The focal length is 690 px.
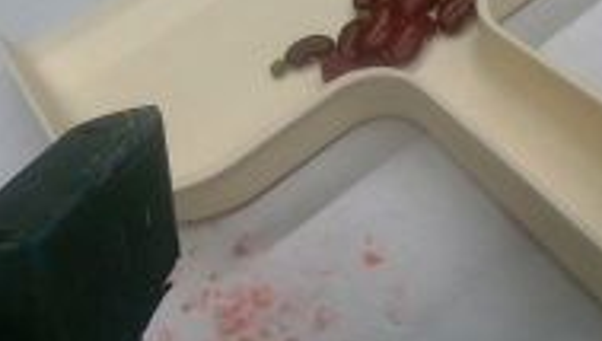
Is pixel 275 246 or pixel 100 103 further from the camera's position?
pixel 100 103

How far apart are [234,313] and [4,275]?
92 mm

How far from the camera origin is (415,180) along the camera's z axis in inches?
6.52

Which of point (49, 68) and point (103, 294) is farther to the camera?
point (49, 68)

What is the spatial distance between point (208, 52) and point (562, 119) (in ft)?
0.347

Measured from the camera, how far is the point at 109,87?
0.215 m

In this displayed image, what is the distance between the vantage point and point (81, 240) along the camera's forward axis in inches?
3.21

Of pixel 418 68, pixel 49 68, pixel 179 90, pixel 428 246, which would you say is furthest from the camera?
pixel 49 68

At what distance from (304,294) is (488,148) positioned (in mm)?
53

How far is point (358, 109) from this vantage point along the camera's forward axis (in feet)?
0.580

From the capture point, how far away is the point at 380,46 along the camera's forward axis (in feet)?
0.608

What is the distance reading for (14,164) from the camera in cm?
20.9

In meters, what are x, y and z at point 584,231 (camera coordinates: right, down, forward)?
(0.055, 0.012, 0.129)

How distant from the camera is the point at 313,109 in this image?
0.555 feet

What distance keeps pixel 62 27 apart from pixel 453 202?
145mm

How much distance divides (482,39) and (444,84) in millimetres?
16

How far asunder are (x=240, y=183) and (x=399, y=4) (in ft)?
0.217

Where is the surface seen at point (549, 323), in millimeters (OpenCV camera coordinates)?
(52, 32, 137)

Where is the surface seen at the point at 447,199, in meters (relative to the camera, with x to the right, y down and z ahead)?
(0.035, 0.007, 0.160)

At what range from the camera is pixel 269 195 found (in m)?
0.176

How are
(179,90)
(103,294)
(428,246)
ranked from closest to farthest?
(103,294) < (428,246) < (179,90)

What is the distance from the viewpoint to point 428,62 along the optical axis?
0.601 feet

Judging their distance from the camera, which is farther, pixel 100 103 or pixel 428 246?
pixel 100 103
